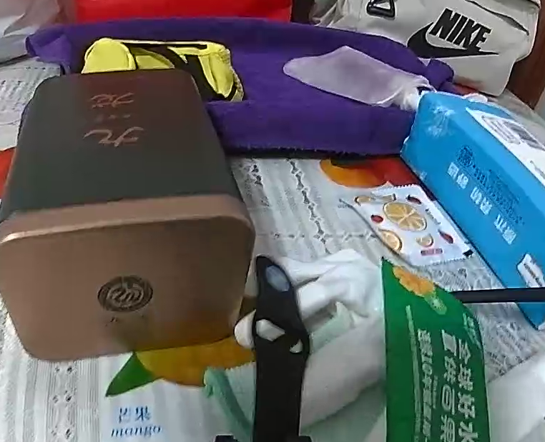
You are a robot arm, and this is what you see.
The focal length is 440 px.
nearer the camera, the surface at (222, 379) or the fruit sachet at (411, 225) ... surface at (222, 379)
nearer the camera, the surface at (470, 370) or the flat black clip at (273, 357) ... flat black clip at (273, 357)
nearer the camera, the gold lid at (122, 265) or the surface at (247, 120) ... gold lid at (122, 265)
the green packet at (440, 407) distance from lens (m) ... 0.13
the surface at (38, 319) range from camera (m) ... 0.13
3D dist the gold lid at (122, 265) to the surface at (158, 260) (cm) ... 1
